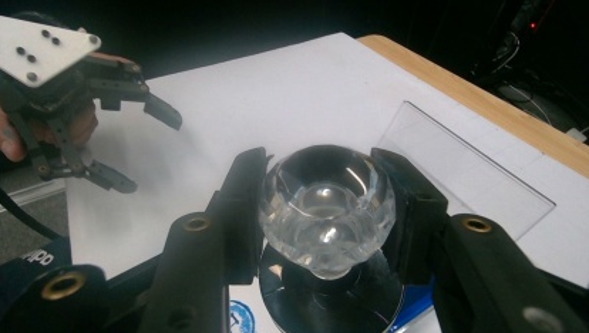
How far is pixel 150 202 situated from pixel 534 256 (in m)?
0.361

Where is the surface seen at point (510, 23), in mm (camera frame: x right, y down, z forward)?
(1102, -732, 1572)

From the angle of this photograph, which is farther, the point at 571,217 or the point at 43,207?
the point at 43,207

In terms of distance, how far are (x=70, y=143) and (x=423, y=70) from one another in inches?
20.63

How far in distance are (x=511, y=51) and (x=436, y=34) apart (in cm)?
57.2

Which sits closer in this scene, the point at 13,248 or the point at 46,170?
the point at 46,170

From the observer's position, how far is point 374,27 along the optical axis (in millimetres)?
1487

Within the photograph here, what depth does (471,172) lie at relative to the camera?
246mm

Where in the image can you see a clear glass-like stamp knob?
[326,208]

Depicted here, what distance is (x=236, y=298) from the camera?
0.796ft

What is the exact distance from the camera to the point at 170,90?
44.6cm

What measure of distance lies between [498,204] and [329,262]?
21.8cm

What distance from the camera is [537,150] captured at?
0.376 metres

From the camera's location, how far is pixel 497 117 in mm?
452

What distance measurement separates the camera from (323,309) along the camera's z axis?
8.7cm

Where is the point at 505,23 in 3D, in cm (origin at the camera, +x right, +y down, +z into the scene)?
(107.0, -72.5, 155.6)

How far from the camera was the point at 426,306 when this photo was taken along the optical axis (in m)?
0.228

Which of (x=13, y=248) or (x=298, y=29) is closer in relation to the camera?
(x=13, y=248)
